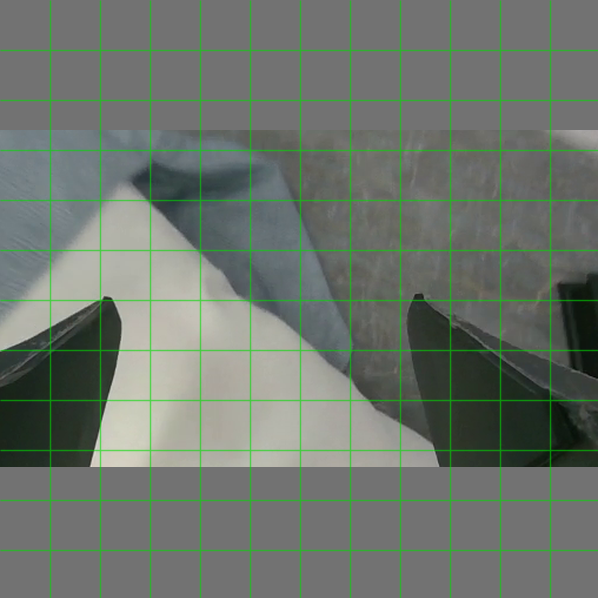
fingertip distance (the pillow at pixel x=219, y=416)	76 millimeters
